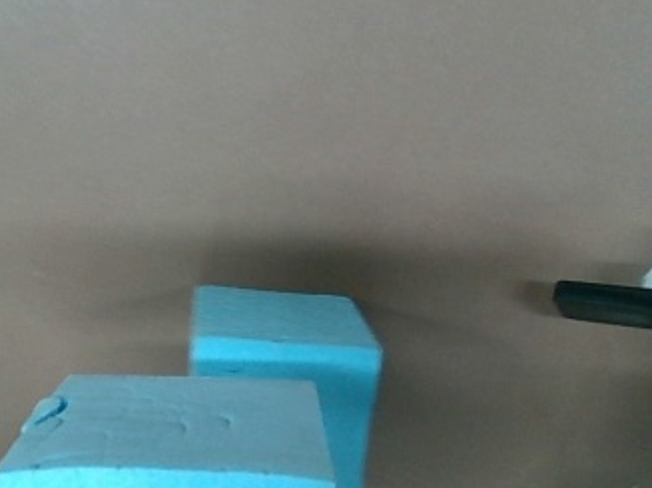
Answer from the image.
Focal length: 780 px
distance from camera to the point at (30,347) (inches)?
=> The camera is 11.1 in from the point at (30,347).
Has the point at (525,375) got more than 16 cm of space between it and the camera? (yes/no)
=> yes
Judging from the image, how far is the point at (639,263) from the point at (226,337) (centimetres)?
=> About 17.1 cm apart.
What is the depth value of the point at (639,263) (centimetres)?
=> Roughly 31.6 cm from the viewpoint.
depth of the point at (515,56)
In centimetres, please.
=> Maybe 29.0 cm.
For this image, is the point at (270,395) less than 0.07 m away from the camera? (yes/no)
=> no
